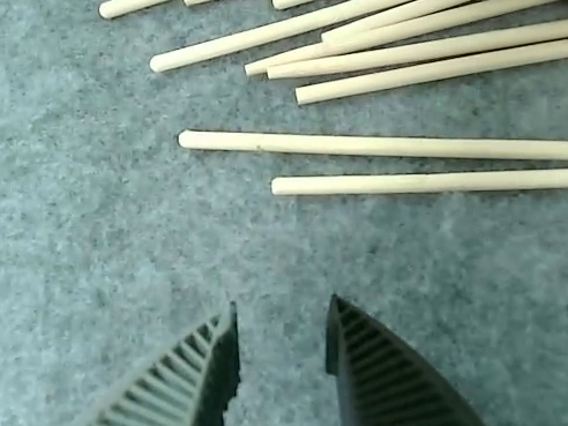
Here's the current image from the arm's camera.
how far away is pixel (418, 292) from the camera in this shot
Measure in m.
0.155m
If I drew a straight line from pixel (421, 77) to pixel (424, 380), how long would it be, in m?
0.108m
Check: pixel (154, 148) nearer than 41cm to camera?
yes
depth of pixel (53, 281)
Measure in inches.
6.9in
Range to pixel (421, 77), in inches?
6.7in
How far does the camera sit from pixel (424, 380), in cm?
9.7cm
